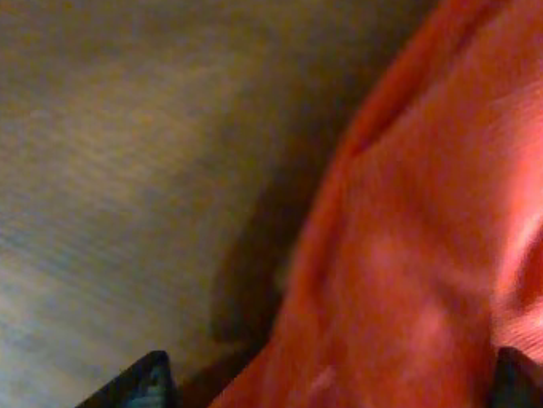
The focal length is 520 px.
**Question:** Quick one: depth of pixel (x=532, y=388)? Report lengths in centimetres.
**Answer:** 7.3cm

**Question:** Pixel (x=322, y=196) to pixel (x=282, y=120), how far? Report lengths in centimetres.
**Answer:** 1.6cm

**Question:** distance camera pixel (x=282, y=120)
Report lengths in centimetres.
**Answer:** 9.7cm

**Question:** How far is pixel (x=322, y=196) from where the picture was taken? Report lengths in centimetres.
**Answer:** 9.7cm

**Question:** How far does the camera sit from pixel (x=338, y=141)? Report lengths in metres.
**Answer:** 0.099m

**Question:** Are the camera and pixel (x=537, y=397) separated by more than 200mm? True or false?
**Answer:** false

